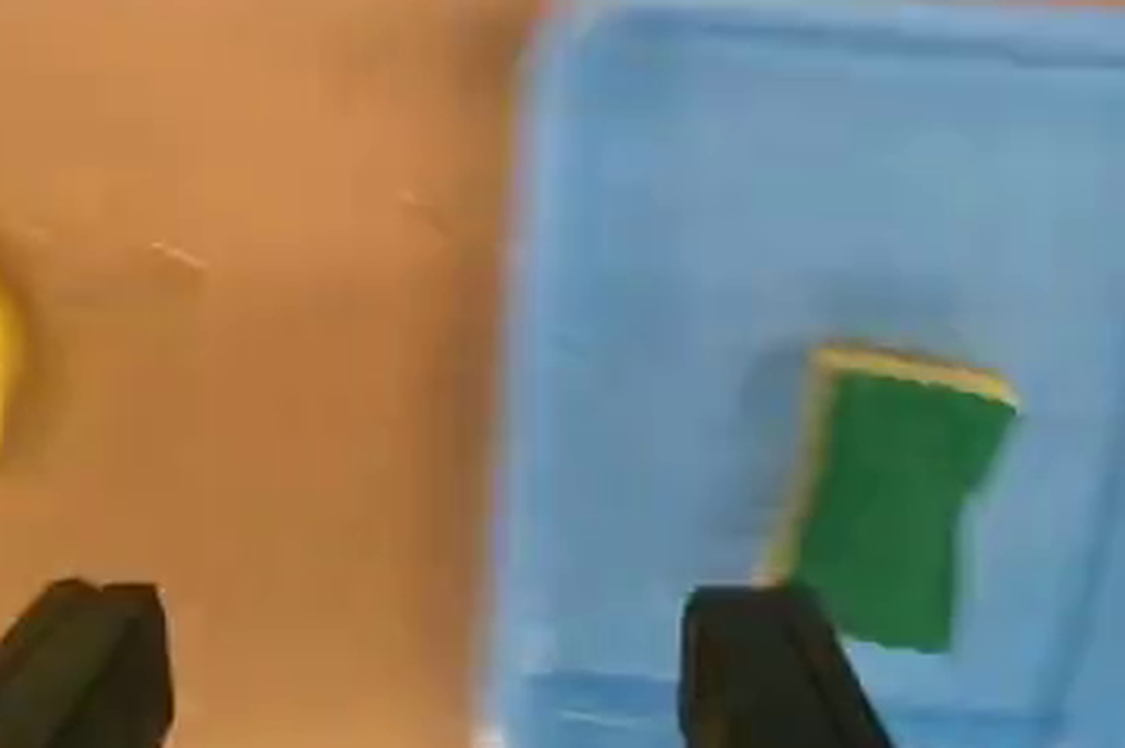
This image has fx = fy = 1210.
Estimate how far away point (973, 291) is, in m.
0.43
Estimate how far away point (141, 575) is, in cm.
48.9
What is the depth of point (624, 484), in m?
0.46
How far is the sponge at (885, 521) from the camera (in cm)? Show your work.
Real size: about 10.6 cm
Edge pixels: (861, 639), (920, 358)
Size in the image = sqrt((920 - 861)^2 + (639 - 358)^2) = 287 px
Depth = focal length * real size / size in the image = 1210 * 10.6 / 287 = 44.7 cm
